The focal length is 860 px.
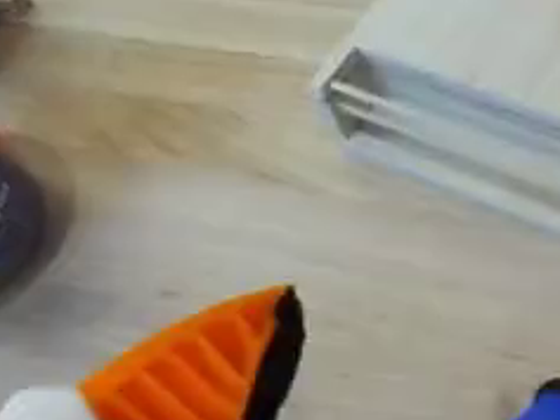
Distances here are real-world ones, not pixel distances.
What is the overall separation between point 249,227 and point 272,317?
0.326m

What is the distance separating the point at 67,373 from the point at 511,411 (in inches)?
9.72

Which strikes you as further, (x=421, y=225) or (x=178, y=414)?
(x=421, y=225)

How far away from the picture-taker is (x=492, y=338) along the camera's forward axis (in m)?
0.419

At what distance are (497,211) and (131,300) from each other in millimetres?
212

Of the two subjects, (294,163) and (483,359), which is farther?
(294,163)

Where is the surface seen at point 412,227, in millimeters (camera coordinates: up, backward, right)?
(-9, -471, 72)

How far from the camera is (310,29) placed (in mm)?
584

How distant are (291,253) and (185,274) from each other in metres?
0.063

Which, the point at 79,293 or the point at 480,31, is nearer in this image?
the point at 480,31

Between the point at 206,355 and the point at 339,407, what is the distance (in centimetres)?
26.3

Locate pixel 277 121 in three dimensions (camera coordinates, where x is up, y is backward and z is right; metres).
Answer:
(0.054, -0.549, 0.000)

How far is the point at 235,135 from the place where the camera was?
556 mm

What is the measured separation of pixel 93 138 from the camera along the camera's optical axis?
0.597 m

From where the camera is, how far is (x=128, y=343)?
1.636ft

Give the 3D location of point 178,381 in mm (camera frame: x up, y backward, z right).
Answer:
(-34, -176, -19)

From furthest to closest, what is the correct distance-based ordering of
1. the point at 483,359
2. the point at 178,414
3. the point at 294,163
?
the point at 294,163
the point at 483,359
the point at 178,414

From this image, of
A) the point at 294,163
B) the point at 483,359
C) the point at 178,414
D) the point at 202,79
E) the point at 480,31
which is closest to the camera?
the point at 178,414

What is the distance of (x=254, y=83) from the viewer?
1.885ft

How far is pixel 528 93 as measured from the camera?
0.425 m

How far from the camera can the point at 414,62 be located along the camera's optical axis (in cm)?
46.3

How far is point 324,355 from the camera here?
450 mm

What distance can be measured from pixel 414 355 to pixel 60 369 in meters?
0.200
